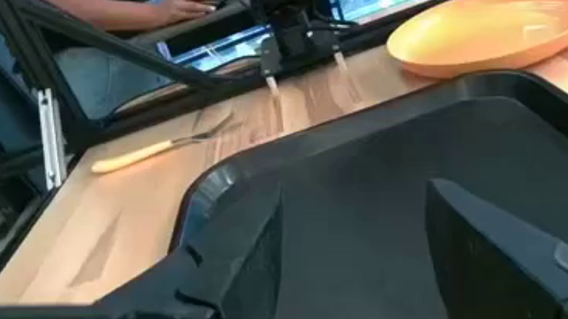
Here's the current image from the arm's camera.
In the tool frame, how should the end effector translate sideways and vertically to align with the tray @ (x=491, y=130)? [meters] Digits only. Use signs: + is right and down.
(0.149, 0.116)

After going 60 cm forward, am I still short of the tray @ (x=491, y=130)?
nope

